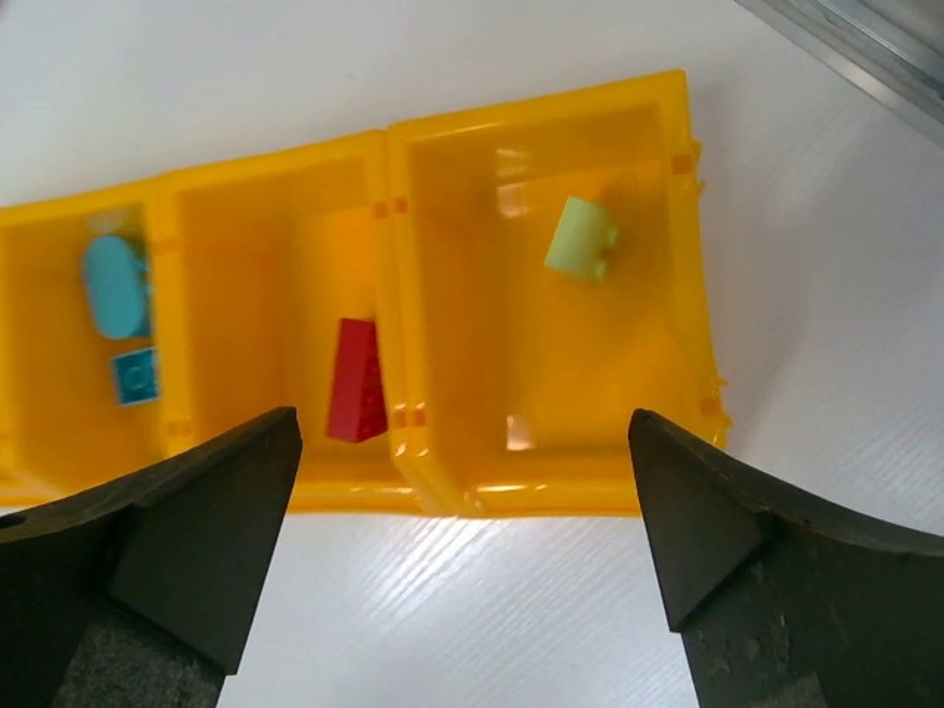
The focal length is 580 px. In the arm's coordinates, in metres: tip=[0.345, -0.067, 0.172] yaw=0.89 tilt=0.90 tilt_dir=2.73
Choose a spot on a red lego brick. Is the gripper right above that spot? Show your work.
Red lego brick: pixel (359, 412)
Going straight down, the gripper lands at: (572, 382)
Gap right in the picture ≈ -0.103 m
Gap up in the picture ≈ -0.015 m
Picture right, in the arm's axes = (cos(yaw), sin(yaw)) = (cos(0.89), sin(0.89)) = (0.629, 0.777)
Picture up, in the arm's axes = (-sin(yaw), cos(yaw)) = (-0.777, 0.629)
Move = gap right × picture right + gap up × picture up = -0.103 × (0.629, 0.777) + (-0.015) × (-0.777, 0.629) = (-0.053, -0.089) m
Target = tip + move = (0.345, -0.067) + (-0.053, -0.089) = (0.292, -0.156) m
Length of the move = √((-0.053)² + (-0.089)²) = 0.104 m
Lined up (within 0.02 m)? 0.104 ≥ 0.02, so no
